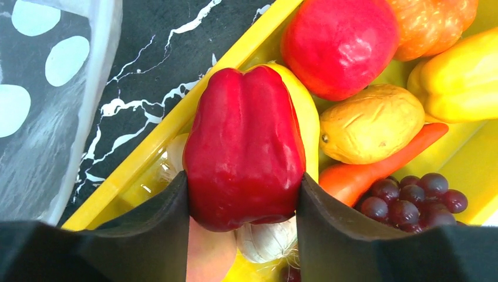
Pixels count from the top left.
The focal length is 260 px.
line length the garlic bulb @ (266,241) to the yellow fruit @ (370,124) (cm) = 11.1
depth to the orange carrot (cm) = 21.7
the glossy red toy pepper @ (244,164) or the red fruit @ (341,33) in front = glossy red toy pepper
